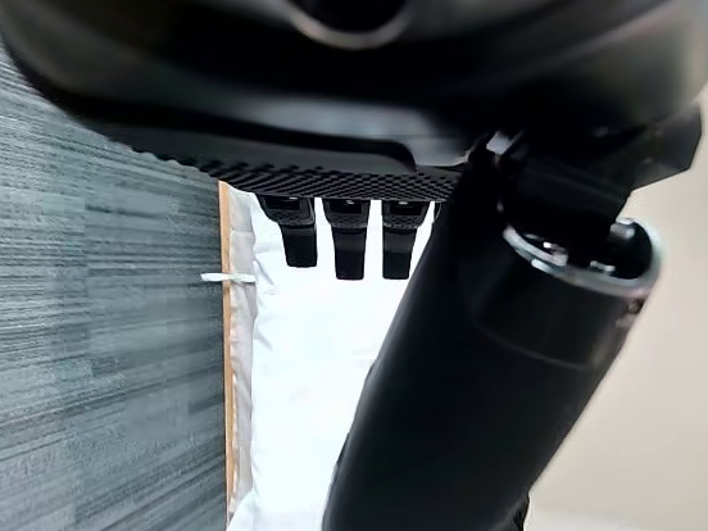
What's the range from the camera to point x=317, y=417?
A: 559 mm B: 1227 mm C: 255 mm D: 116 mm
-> A
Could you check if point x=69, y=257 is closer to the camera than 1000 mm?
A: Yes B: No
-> A
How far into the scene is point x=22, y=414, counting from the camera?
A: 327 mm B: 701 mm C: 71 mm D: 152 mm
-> B
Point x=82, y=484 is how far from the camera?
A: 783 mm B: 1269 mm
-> A
